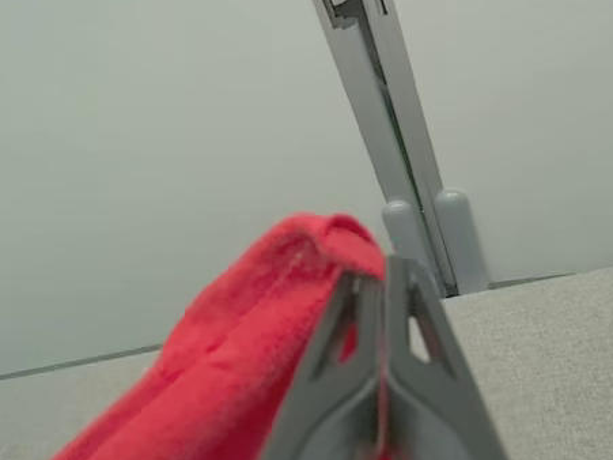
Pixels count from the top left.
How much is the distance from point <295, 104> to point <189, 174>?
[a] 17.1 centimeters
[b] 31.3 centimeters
a
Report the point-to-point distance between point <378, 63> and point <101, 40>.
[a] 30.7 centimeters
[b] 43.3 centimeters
a
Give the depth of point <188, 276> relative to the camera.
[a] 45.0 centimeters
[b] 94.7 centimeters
b
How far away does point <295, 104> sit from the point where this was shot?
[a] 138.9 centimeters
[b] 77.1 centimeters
b
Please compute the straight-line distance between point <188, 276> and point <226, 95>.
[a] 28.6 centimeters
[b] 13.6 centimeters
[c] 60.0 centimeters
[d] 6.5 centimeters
a
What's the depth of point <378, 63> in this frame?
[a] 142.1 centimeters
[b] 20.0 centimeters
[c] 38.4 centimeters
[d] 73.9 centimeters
d
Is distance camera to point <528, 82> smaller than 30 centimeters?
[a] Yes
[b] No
b
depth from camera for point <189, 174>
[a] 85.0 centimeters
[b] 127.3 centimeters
a
